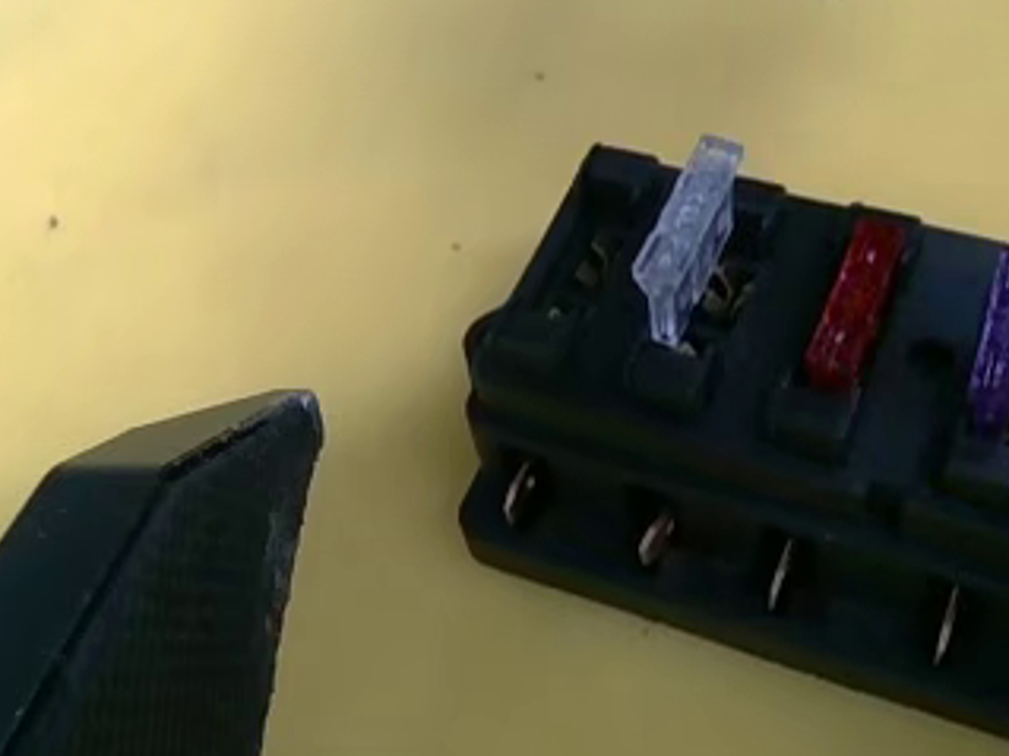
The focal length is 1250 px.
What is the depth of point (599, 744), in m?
0.135
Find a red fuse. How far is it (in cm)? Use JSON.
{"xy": [852, 317], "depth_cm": 13.3}
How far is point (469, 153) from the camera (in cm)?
18.8
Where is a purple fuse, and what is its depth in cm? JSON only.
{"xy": [997, 374], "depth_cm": 12.6}
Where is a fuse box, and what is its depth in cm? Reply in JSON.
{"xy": [846, 444], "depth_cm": 12.6}
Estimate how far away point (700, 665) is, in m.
0.141
